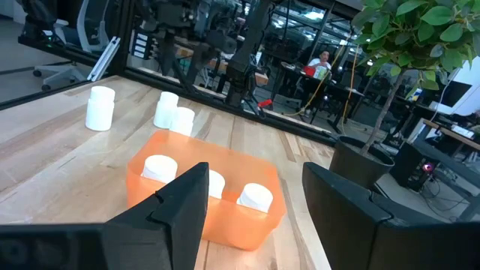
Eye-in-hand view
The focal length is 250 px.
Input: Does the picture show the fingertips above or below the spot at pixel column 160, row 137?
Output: below
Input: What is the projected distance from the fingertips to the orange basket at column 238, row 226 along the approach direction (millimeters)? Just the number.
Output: 128
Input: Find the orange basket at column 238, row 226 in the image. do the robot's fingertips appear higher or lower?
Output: higher
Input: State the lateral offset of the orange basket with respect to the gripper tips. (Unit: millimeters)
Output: left 11
